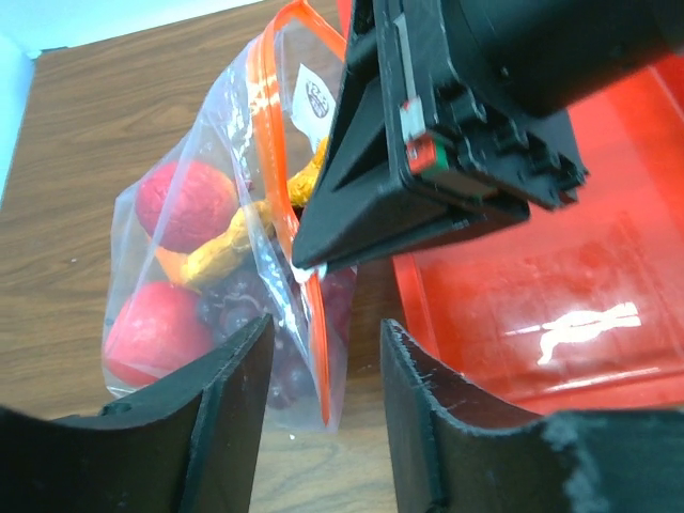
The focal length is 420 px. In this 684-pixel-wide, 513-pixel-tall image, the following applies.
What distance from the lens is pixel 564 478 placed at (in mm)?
35

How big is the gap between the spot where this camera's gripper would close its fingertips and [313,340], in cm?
2.5

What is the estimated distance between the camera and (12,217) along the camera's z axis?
436 millimetres

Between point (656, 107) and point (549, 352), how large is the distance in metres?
0.250

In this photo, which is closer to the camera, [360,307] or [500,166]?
[500,166]

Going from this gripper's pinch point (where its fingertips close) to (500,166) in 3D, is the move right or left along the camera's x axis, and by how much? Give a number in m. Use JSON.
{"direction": "right", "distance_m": 0.048}

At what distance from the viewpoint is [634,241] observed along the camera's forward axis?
1.065 feet

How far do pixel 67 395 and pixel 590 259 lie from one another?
1.448 ft

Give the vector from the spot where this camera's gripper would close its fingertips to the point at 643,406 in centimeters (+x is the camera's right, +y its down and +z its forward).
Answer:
(16.0, 5.1, 6.4)

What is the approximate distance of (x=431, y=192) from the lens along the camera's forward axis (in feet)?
0.375

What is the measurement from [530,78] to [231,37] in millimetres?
487

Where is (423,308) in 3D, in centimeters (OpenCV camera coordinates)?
(4.5, 2.9, 25.3)

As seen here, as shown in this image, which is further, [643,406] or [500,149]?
[643,406]

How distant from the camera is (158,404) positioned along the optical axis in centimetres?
7.6

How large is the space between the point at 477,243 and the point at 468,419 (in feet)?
0.959

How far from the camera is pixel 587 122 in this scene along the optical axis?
373 millimetres

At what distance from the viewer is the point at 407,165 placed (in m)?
0.108

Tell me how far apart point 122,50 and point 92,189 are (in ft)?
0.688

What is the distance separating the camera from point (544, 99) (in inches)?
4.44

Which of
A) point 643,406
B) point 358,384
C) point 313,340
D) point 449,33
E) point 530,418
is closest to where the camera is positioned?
point 530,418

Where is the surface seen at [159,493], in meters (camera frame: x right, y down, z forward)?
(-0.028, 0.034, 0.060)

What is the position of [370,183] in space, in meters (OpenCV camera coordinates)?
(0.007, -0.026, 0.141)

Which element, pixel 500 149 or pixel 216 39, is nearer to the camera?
pixel 500 149

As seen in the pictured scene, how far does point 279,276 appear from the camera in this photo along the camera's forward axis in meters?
0.186

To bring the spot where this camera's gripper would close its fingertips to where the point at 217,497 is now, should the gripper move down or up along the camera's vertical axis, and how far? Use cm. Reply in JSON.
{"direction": "down", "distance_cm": 2.5}

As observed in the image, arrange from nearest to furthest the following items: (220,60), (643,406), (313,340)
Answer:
1. (313,340)
2. (643,406)
3. (220,60)
